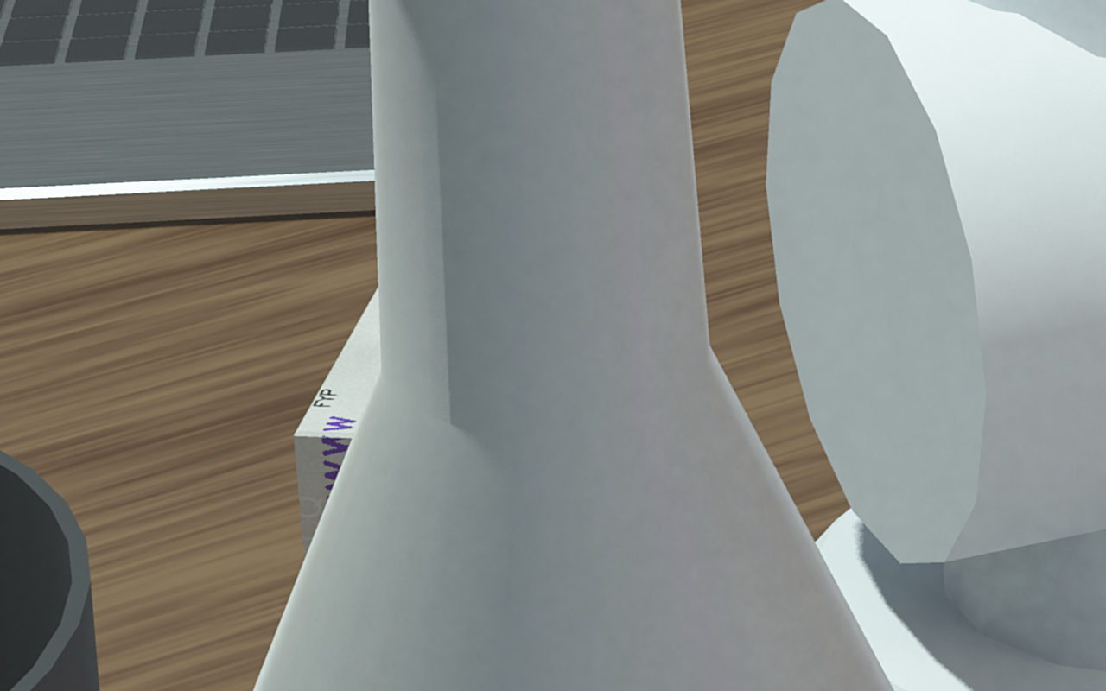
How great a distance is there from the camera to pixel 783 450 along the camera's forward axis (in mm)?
922

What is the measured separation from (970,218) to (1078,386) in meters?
0.04

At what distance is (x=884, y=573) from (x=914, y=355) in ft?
0.25

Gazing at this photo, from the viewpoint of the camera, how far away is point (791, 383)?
3.125 ft

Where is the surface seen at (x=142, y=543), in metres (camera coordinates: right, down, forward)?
(-0.088, 0.043, 0.897)

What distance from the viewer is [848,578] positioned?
791 millimetres

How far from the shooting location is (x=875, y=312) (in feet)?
2.43

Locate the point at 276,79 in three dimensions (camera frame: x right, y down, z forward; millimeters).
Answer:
(-74, -71, 1113)

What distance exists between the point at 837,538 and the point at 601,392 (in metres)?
0.42

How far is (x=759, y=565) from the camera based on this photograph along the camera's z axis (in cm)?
40.1

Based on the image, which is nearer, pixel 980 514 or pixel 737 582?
pixel 737 582

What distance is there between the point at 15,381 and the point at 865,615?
27.4 centimetres

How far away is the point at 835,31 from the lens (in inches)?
28.97

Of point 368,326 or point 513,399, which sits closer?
point 513,399

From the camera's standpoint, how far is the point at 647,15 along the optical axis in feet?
1.25

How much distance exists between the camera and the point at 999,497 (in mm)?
712

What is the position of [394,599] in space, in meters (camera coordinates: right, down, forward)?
(-0.015, 0.024, 0.397)

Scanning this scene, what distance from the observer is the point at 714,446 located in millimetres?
399

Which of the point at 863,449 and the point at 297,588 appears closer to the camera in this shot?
the point at 297,588

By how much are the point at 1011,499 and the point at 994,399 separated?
2.4 centimetres

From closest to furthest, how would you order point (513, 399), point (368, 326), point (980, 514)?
1. point (513, 399)
2. point (980, 514)
3. point (368, 326)

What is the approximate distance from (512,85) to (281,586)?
50.6 cm

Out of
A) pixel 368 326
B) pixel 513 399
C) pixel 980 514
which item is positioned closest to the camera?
pixel 513 399
